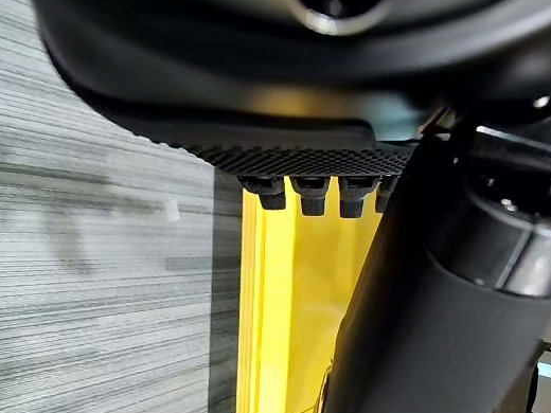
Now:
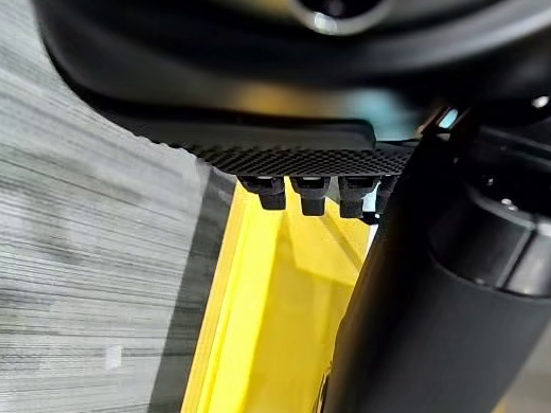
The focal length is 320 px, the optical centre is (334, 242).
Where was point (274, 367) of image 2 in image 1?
hidden
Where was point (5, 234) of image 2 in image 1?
[48, 79]
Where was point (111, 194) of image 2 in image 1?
hidden
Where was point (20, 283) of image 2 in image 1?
[73, 129]
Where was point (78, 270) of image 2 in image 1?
hidden
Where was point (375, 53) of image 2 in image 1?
on the gripper
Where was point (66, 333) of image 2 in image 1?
[125, 180]
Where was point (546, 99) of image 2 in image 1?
on the gripper
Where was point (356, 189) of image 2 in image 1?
on the gripper
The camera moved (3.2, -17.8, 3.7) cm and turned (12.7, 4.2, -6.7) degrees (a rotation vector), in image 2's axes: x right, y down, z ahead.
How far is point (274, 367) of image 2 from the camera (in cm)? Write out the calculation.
Match in image 1: hidden, so can't triangulate
Depth ≈ 64.8 cm
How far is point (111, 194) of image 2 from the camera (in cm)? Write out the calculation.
Match in image 1: hidden, so can't triangulate
Depth ≈ 56.2 cm
